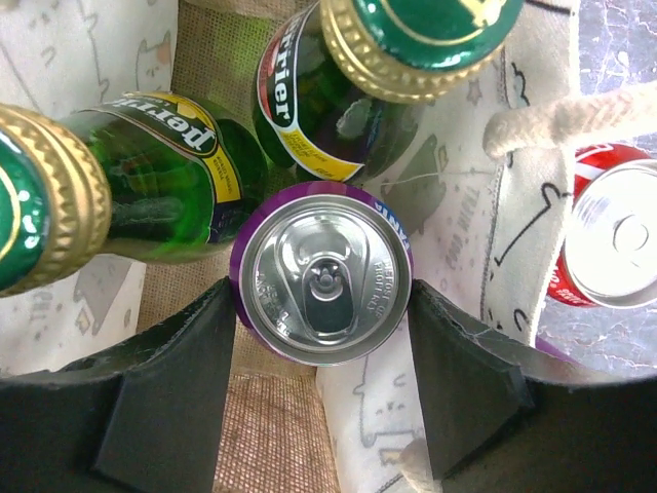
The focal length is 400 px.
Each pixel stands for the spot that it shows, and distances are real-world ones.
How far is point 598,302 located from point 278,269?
0.12 m

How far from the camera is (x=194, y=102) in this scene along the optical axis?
0.429 feet

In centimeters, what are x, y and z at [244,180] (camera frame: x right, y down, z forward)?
(-2.8, -2.3, 13.4)

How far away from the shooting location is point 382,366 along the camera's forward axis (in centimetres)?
16.2

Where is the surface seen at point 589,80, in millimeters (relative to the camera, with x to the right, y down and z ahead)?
(161, -103, 244)

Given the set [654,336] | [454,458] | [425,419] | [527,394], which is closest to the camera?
[527,394]

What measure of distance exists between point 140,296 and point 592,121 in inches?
9.17

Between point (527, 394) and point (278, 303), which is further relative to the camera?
point (278, 303)

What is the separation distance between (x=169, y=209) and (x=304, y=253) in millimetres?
44

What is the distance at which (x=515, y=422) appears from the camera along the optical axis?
0.213 ft

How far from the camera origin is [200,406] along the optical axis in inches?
3.96

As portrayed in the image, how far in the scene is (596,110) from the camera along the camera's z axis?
77mm

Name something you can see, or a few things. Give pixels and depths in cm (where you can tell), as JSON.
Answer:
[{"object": "red can", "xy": [611, 241], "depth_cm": 14.1}, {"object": "purple beverage can", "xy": [323, 271], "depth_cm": 12.9}, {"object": "canvas bag", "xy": [278, 431]}]

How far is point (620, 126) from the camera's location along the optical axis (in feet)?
0.25

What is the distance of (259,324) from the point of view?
0.428 feet

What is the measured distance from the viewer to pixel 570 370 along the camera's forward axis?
0.231ft

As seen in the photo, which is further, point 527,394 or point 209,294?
point 209,294

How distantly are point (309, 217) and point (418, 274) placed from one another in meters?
0.05
